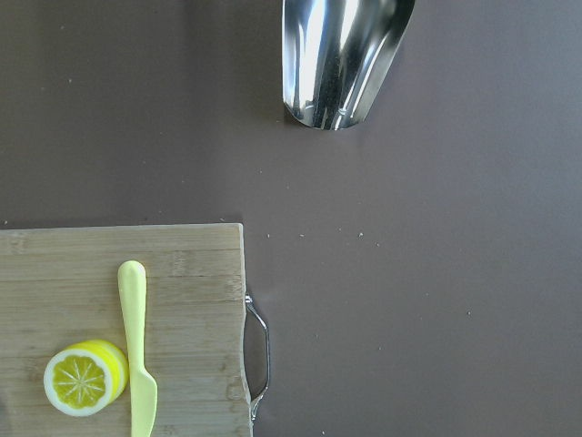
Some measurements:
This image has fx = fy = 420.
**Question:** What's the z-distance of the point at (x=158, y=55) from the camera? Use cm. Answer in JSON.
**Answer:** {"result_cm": 34.8}

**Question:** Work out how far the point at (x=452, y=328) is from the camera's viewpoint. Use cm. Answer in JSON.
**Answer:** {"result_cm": 37.9}

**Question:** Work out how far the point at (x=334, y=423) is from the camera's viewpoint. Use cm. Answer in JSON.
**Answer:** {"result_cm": 38.8}

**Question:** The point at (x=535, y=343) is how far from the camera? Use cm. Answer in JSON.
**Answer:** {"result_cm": 38.1}

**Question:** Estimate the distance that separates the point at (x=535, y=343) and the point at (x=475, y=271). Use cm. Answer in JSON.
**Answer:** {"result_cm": 8.9}

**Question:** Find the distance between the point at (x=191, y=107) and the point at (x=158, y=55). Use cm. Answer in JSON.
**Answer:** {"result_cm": 4.9}

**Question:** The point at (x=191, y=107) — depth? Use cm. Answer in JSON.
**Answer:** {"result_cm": 35.4}

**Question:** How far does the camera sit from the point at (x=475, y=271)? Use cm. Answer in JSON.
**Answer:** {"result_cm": 37.3}

